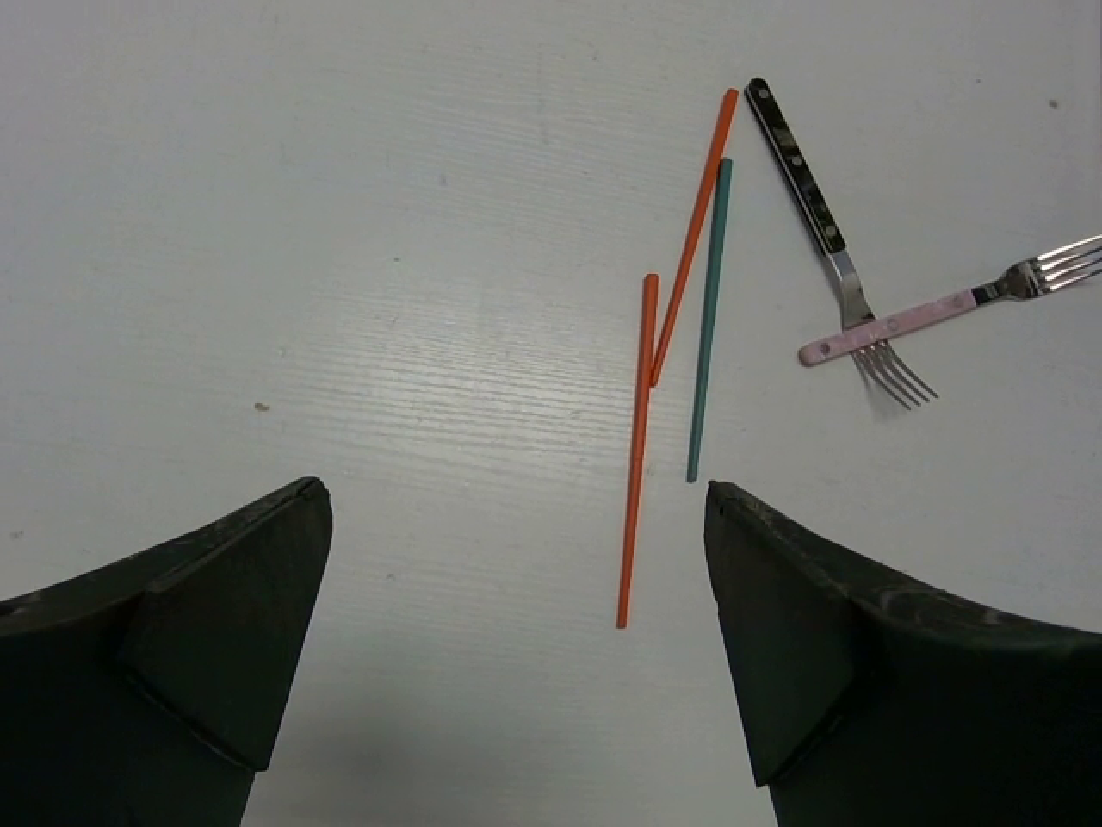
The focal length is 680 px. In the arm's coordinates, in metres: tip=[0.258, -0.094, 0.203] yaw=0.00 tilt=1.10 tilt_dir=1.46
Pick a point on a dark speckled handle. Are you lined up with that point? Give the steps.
Dark speckled handle: pixel (794, 164)
Spot straight below the gripper: (452, 531)
Gap right in the image ≈ 0.190 m
Gap up in the image ≈ 0.209 m
Image right, in the arm's axes = (cos(yaw), sin(yaw)) = (cos(0.00), sin(0.00)) = (1.000, 0.000)
Image up, in the arm's axes = (-sin(yaw), cos(yaw)) = (0.000, 1.000)
Move = gap right * image right + gap up * image up = 0.190 * (1.000, 0.000) + 0.209 * (0.000, 1.000) = (0.190, 0.209) m
Goal = tip + move = (0.258, -0.094) + (0.190, 0.209) = (0.448, 0.115) m
Distance to move = sqrt(0.190^2 + 0.209^2) = 0.282 m
Lined up (within 0.02 m)? 0.282 >= 0.02, so no
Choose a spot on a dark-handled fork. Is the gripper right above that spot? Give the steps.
Dark-handled fork: pixel (879, 360)
Spot straight below the gripper: (452, 531)
Gap right in the image ≈ 0.241 m
Gap up in the image ≈ 0.097 m
Image right, in the arm's axes = (cos(yaw), sin(yaw)) = (cos(0.00), sin(0.00)) = (1.000, 0.000)
Image up, in the arm's axes = (-sin(yaw), cos(yaw)) = (0.000, 1.000)
Move = gap right * image right + gap up * image up = 0.241 * (1.000, 0.000) + 0.097 * (0.000, 1.000) = (0.241, 0.097) m
Goal = tip + move = (0.258, -0.094) + (0.241, 0.097) = (0.499, 0.003) m
Distance to move = sqrt(0.241^2 + 0.097^2) = 0.260 m
Lined up (within 0.02 m)? 0.260 >= 0.02, so no
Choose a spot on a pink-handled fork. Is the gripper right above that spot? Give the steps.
Pink-handled fork: pixel (1058, 267)
Spot straight below the gripper: (452, 531)
Gap right in the image ≈ 0.371 m
Gap up in the image ≈ 0.163 m
Image right, in the arm's axes = (cos(yaw), sin(yaw)) = (cos(0.00), sin(0.00)) = (1.000, 0.000)
Image up, in the arm's axes = (-sin(yaw), cos(yaw)) = (0.000, 1.000)
Move = gap right * image right + gap up * image up = 0.371 * (1.000, 0.000) + 0.163 * (0.000, 1.000) = (0.371, 0.163) m
Goal = tip + move = (0.258, -0.094) + (0.371, 0.163) = (0.629, 0.069) m
Distance to move = sqrt(0.371^2 + 0.163^2) = 0.405 m
Lined up (within 0.02 m)? 0.405 >= 0.02, so no
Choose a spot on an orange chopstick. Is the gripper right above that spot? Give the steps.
Orange chopstick: pixel (720, 133)
Spot straight below the gripper: (452, 531)
Gap right in the image ≈ 0.149 m
Gap up in the image ≈ 0.228 m
Image right, in the arm's axes = (cos(yaw), sin(yaw)) = (cos(0.00), sin(0.00)) = (1.000, 0.000)
Image up, in the arm's axes = (-sin(yaw), cos(yaw)) = (0.000, 1.000)
Move = gap right * image right + gap up * image up = 0.149 * (1.000, 0.000) + 0.228 * (0.000, 1.000) = (0.149, 0.228) m
Goal = tip + move = (0.258, -0.094) + (0.149, 0.228) = (0.407, 0.134) m
Distance to move = sqrt(0.149^2 + 0.228^2) = 0.272 m
Lined up (within 0.02 m)? 0.272 >= 0.02, so no
